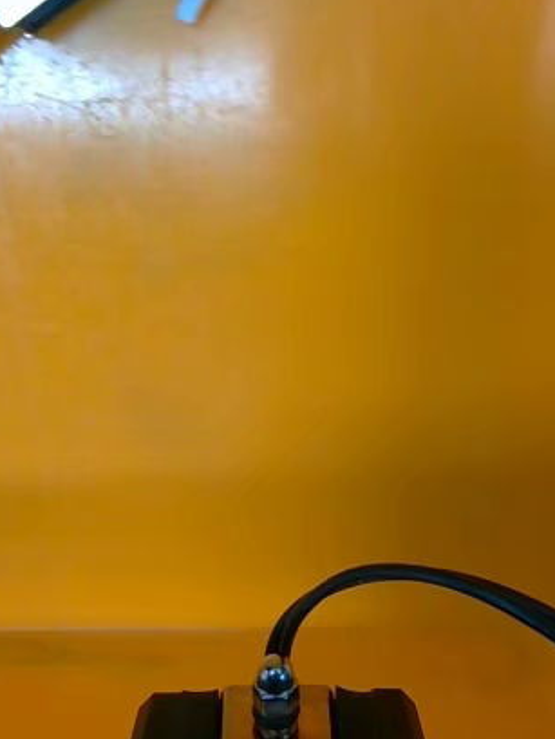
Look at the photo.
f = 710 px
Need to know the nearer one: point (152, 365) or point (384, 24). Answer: Point (384, 24).
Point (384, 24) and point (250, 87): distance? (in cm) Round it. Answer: Roughly 3 cm.
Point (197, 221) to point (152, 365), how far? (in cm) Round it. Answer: Roughly 4 cm.
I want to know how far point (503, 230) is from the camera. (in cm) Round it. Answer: Roughly 18 cm.
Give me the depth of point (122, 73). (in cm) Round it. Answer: Roughly 17 cm.
